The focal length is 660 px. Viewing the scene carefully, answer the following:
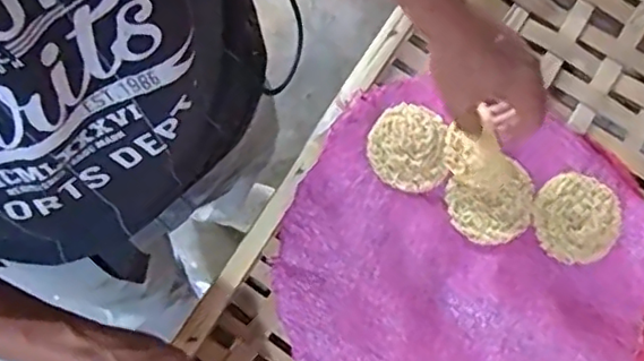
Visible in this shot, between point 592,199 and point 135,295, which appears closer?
point 592,199

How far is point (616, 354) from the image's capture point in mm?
576

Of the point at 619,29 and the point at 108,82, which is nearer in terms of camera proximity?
the point at 108,82

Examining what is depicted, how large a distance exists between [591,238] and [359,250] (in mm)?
210

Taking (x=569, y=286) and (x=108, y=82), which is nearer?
(x=108, y=82)

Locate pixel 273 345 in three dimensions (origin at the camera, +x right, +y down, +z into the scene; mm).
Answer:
(-44, 148, 598)

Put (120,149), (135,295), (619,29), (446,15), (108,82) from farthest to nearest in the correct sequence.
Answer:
(135,295) > (619,29) > (446,15) > (120,149) > (108,82)

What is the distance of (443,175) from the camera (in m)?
0.617

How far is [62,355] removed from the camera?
46.8 centimetres

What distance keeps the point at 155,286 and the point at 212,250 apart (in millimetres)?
517

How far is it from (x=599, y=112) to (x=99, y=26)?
515mm

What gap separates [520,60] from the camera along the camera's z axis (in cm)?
50.8

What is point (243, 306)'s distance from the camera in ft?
1.975

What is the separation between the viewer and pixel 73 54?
0.290m

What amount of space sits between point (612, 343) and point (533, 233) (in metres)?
0.112

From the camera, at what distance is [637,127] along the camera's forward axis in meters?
0.645

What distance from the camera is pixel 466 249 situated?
1.995ft

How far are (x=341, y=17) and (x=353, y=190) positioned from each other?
845 millimetres

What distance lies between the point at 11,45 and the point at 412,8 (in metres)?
0.317

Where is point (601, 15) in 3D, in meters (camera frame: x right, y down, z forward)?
(0.278, -0.164, 0.661)

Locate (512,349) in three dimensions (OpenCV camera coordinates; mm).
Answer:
(166, 147, 587)

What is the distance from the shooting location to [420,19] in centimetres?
50.2

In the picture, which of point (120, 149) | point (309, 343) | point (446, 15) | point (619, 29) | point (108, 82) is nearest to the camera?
point (108, 82)
